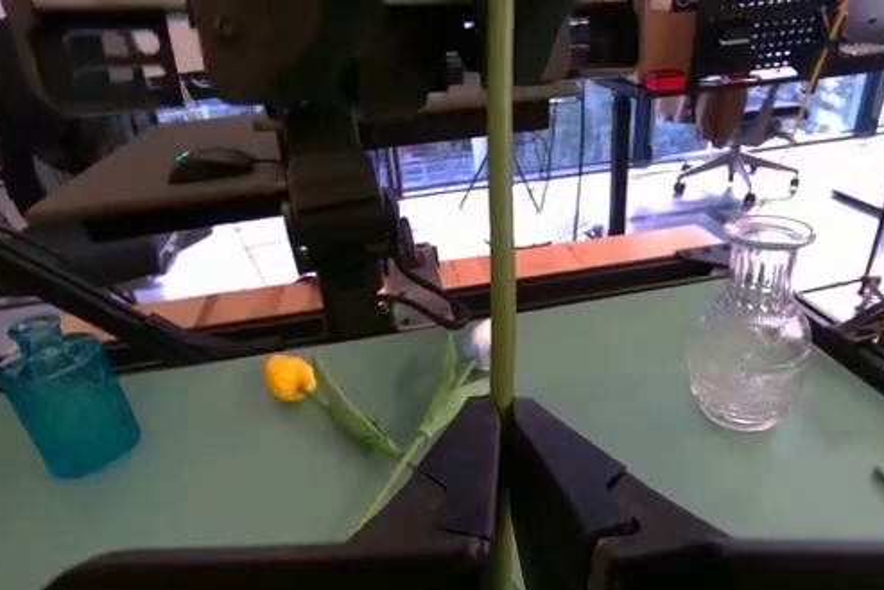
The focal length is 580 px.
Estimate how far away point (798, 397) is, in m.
0.407
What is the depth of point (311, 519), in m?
0.347
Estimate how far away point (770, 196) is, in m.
3.103
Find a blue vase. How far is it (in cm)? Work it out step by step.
Pixel: (58, 377)
Edges: (25, 320), (106, 463)
Size in pixels = √((106 - 25)² + (463 - 320)²) = 164 px
Real size ≈ 11.0 cm
Depth = focal length · real size / size in pixels = 580 · 11.0 / 164 = 38.9 cm
